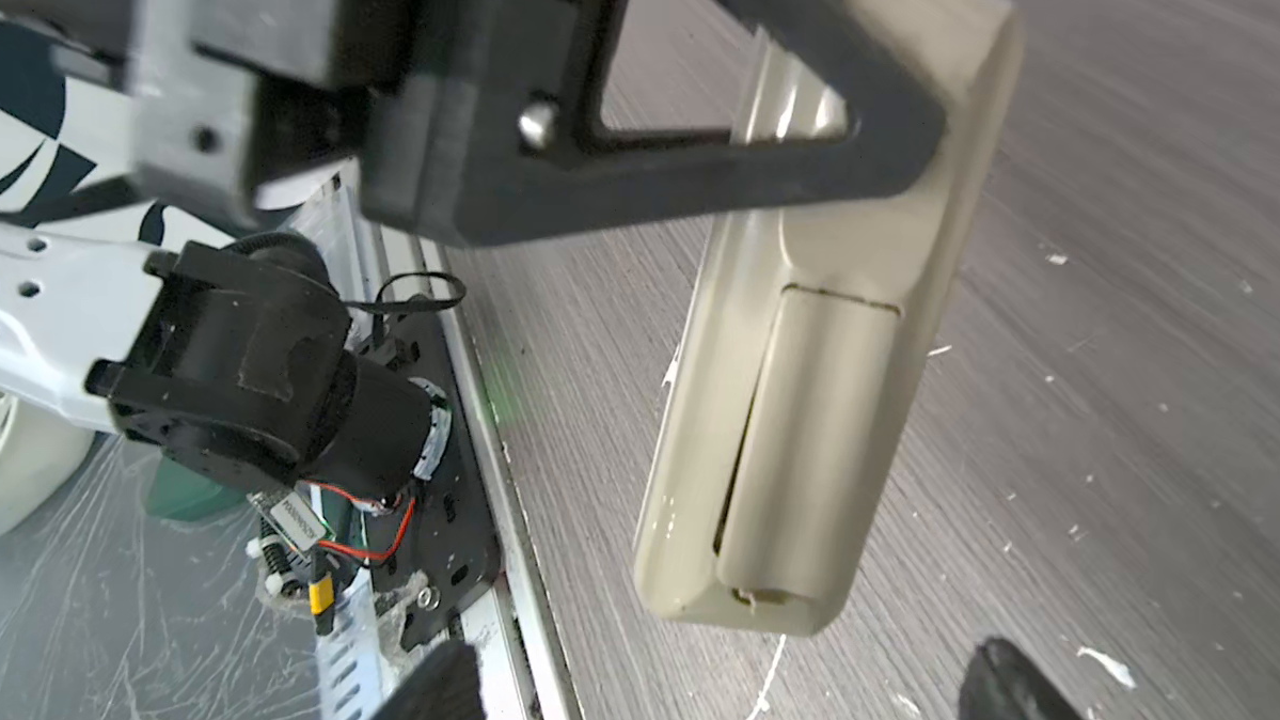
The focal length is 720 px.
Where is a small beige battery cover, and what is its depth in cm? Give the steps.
Position in the image: (824, 285)
Endpoints: (703, 262), (932, 338)
Apparent span = sqrt((932 - 703)^2 + (338 - 262)^2) = 241 px
Real span ≈ 4.5 cm
Depth = focal length * real span / apparent span = 720 * 4.5 / 241 = 13.4 cm
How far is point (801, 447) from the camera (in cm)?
13.5
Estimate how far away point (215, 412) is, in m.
0.282
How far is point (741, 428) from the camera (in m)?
0.134
